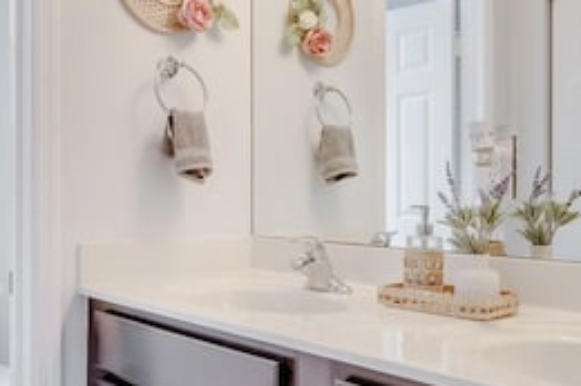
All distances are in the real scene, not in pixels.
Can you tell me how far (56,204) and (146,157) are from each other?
273 millimetres

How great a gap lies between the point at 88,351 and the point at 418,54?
3.52 ft

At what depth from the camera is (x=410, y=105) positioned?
164cm

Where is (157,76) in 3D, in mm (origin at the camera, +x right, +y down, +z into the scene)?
(-346, -305, 1734)

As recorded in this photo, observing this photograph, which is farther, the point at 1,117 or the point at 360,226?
the point at 1,117

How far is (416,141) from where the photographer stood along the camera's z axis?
1617mm

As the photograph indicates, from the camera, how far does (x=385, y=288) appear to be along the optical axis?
4.56 feet

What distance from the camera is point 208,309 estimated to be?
128 cm

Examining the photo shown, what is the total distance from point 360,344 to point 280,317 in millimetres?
247

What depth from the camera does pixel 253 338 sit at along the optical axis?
1.12m

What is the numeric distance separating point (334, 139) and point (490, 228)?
0.57 metres

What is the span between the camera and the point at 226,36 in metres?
1.89

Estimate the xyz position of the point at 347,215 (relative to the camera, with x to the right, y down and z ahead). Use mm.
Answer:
(156, 60, 1773)

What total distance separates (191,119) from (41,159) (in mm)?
388

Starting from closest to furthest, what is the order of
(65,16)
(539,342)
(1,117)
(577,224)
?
1. (539,342)
2. (577,224)
3. (65,16)
4. (1,117)

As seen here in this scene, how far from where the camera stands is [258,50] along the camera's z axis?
6.38 ft

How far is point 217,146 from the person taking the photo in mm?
1877

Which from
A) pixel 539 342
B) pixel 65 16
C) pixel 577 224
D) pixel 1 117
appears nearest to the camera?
pixel 539 342

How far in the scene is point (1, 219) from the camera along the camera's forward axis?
9.42 feet

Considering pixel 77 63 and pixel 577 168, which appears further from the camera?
pixel 77 63

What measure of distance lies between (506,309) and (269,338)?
47 centimetres

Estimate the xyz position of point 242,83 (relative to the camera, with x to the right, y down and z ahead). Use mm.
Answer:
(-138, -321, 1927)

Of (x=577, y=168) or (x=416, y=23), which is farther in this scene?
(x=416, y=23)
